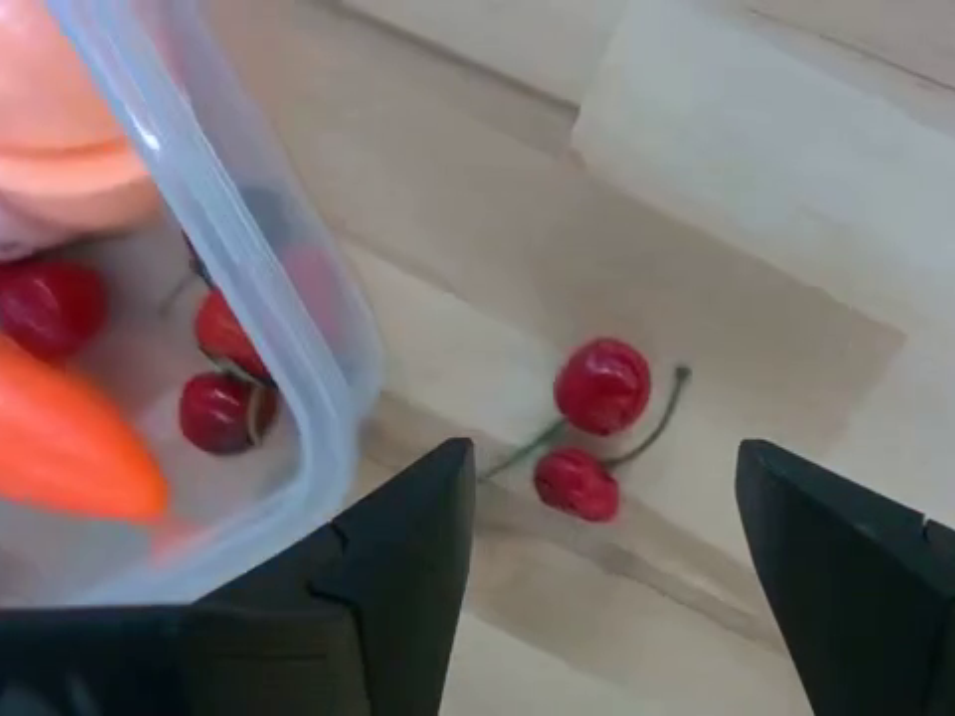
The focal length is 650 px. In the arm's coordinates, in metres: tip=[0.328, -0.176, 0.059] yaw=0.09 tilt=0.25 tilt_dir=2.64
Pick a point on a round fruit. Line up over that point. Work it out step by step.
Round fruit: at (601, 378)
Spot straight below the gripper: (649, 391)
Gap right in the picture ≈ -0.011 m
Gap up in the picture ≈ 0.003 m
Picture right, in the arm's axes = (cos(yaw), sin(yaw)) = (cos(0.09), sin(0.09)) = (0.996, 0.090)
Picture up, in the arm's axes = (-sin(yaw), cos(yaw)) = (-0.090, 0.996)
Move = gap right × picture right + gap up × picture up = -0.011 × (0.996, 0.090) + 0.003 × (-0.090, 0.996) = (-0.011, 0.002) m
Goal = tip + move = (0.328, -0.176) + (-0.011, 0.002) = (0.317, -0.174) m
Length of the move = √((-0.011)² + 0.002²) = 0.011 m
Lined up to begin with (within 0.02 m)? 0.011 < 0.02, so yes
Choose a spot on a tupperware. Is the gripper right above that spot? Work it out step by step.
Tupperware: at (253, 498)
Spot straight below the gripper: (649, 391)
Gap right in the picture ≈ -0.122 m
Gap up in the picture ≈ -0.045 m
Picture right, in the arm's axes = (cos(yaw), sin(yaw)) = (cos(0.09), sin(0.09)) = (0.996, 0.090)
Picture up, in the arm's axes = (-sin(yaw), cos(yaw)) = (-0.090, 0.996)
Move = gap right × picture right + gap up × picture up = -0.122 × (0.996, 0.090) + (-0.045) × (-0.090, 0.996) = (-0.117, -0.056) m
Goal = tip + move = (0.328, -0.176) + (-0.117, -0.056) = (0.211, -0.232) m
Length of the move = √((-0.117)² + (-0.056)²) = 0.130 m
Lined up (within 0.02 m)? 0.130 ≥ 0.02, so no
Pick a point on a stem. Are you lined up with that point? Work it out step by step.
Stem: at (619, 460)
Spot straight below the gripper: (649, 391)
Gap right in the picture ≈ -0.008 m
Gap up in the picture ≈ -0.024 m
Picture right, in the arm's axes = (cos(yaw), sin(yaw)) = (cos(0.09), sin(0.09)) = (0.996, 0.090)
Picture up, in the arm's axes = (-sin(yaw), cos(yaw)) = (-0.090, 0.996)
Move = gap right × picture right + gap up × picture up = -0.008 × (0.996, 0.090) + (-0.024) × (-0.090, 0.996) = (-0.006, -0.025) m
Goal = tip + move = (0.328, -0.176) + (-0.006, -0.025) = (0.322, -0.201) m
Length of the move = √((-0.006)² + (-0.025)²) = 0.026 m
Lined up (within 0.02 m)? 0.026 ≥ 0.02, so no
